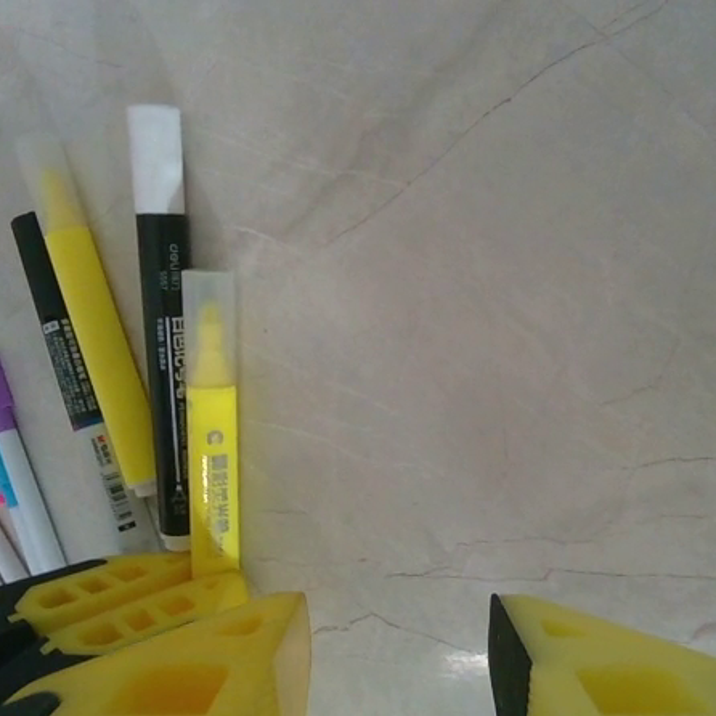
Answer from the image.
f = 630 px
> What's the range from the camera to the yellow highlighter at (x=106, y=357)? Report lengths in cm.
22.0 cm.
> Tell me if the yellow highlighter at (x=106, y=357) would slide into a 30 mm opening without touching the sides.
Yes.
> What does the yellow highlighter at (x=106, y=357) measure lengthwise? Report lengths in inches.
5.6 in.
